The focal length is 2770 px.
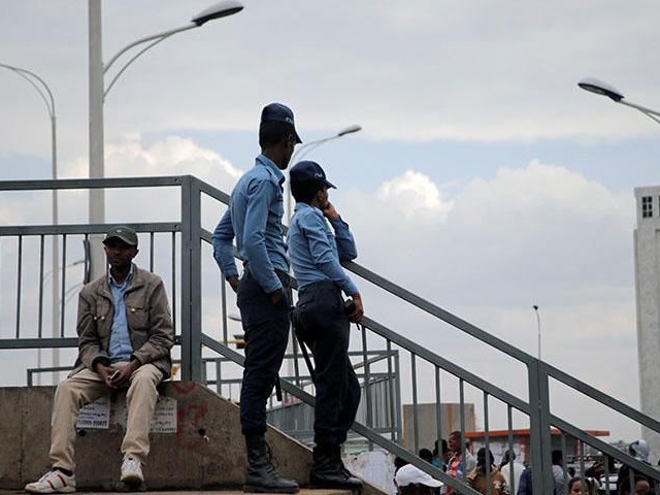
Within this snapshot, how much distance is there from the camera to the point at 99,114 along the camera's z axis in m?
40.3

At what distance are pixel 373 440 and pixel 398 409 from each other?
3804 mm

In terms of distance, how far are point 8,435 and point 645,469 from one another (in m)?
4.00

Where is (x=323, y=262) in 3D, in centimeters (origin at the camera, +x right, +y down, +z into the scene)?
(-4, 8, 1571)

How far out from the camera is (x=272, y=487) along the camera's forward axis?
50.5 ft

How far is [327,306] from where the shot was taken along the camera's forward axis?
621 inches

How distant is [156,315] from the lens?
55.0ft

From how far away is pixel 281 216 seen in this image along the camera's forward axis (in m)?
16.2

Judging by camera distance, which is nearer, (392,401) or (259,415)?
(259,415)

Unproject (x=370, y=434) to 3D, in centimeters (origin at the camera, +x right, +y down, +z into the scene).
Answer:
(25, 116, 1711)

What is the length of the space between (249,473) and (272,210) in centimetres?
155

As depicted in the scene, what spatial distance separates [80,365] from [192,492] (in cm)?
107

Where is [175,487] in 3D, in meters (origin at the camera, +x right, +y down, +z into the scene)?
(-0.95, 1.48, 17.13)

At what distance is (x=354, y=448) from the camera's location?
28109 millimetres

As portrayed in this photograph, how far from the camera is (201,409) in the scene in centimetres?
1727

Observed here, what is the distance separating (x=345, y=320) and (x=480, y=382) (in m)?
1.29

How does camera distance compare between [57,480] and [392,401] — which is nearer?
[57,480]

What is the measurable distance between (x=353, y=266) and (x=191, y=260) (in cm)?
114

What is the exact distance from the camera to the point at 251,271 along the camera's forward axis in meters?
15.5

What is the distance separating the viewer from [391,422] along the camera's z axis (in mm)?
18655
